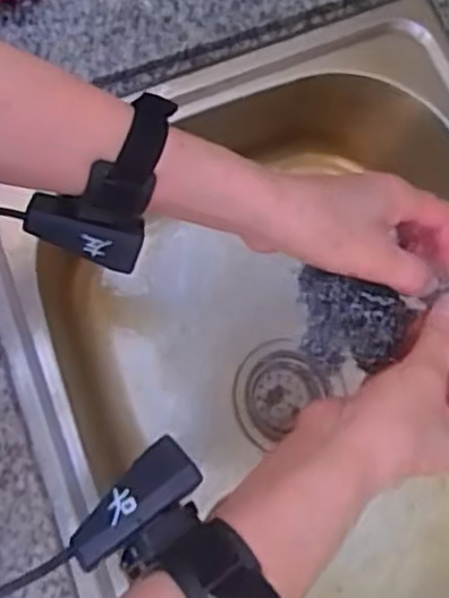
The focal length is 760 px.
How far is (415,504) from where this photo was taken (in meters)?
0.80

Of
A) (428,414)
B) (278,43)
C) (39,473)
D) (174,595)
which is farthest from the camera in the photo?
(278,43)

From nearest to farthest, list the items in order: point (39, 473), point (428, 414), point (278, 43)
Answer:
point (428, 414)
point (39, 473)
point (278, 43)

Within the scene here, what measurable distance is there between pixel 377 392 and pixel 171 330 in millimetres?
407

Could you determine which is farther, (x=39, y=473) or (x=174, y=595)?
(x=39, y=473)

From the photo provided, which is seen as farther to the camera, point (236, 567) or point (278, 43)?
point (278, 43)

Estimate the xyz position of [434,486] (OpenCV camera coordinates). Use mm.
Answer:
(197, 168, 806)

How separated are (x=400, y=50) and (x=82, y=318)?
37.9 centimetres

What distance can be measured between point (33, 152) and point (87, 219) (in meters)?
0.07

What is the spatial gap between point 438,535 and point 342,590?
0.10 meters

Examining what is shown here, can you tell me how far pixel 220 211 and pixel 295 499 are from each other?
5.69 inches

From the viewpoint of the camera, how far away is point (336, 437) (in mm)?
418

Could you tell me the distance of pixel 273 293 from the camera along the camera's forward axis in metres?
0.81

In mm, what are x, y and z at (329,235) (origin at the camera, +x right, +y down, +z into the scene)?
(56, -37, 422)

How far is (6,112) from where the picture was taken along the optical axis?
0.35m

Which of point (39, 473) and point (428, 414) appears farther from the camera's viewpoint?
point (39, 473)

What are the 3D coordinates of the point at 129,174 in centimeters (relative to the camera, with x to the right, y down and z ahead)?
(-5.0, -6.6, 39.0)

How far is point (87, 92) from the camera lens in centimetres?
37.7

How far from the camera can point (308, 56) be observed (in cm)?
67.0

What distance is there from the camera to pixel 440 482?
2.648ft

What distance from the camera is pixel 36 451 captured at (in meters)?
0.59

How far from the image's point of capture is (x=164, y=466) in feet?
1.32

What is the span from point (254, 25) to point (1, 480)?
421 millimetres
